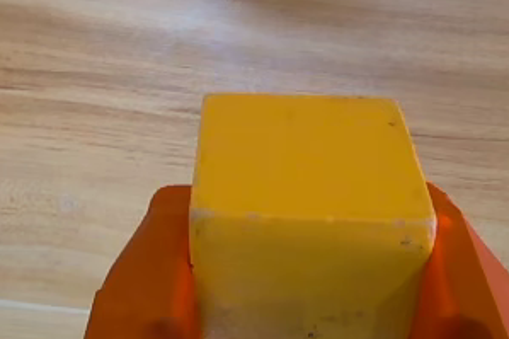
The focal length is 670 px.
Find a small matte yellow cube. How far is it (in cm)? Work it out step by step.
Location: (312, 217)
Endpoints: (191, 231), (434, 231)
Apparent size = 434 - 191 = 243 px
True size ~ 4.2 cm
Distance = focal length * true size / apparent size = 670 * 4.2 / 243 = 11.6 cm
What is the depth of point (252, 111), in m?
0.14
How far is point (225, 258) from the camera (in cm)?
11.6
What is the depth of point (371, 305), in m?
0.12
